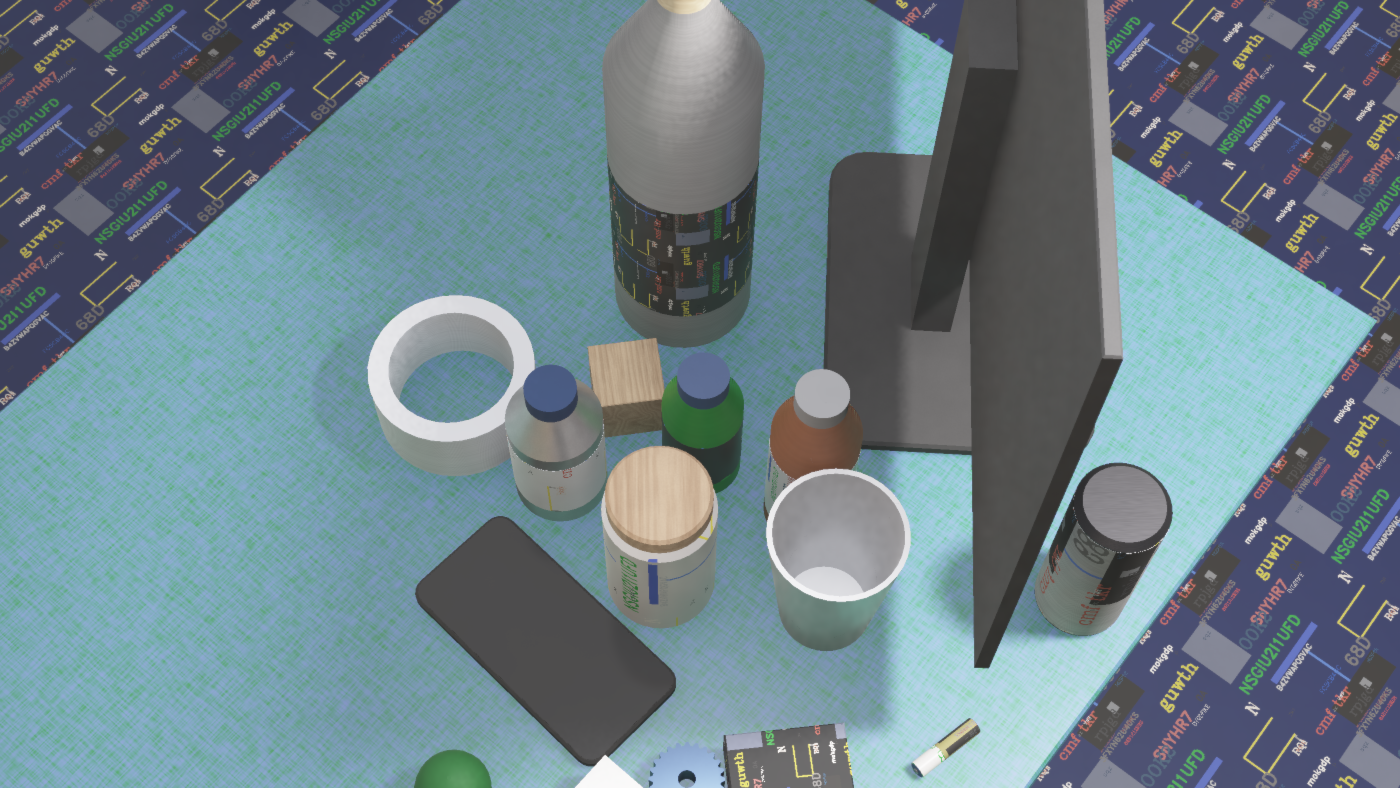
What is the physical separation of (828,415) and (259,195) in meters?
0.459

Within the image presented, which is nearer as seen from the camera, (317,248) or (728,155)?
(728,155)

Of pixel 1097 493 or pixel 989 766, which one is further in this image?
pixel 989 766

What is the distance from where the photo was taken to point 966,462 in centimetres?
116.4

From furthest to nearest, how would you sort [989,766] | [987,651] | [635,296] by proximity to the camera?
[635,296] > [989,766] > [987,651]

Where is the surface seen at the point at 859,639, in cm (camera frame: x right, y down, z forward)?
(9.4, 14.5, 111.0)

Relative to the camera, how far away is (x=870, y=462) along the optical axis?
116.4 cm

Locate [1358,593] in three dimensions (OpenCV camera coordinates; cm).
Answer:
(70.4, 21.3, 200.9)

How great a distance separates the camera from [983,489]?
1011 millimetres

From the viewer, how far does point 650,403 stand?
113.8cm

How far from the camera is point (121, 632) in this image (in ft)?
3.632

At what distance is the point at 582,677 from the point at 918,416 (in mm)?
265

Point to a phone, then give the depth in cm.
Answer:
[546,640], 109.9 cm

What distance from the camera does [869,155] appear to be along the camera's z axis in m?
1.259

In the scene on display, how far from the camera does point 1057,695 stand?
1095 millimetres

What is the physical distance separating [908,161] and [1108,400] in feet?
0.693

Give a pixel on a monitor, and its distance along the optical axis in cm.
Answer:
(1026, 279), 90.0 cm

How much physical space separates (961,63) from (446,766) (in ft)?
1.543

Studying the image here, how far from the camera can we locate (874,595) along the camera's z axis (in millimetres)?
1010
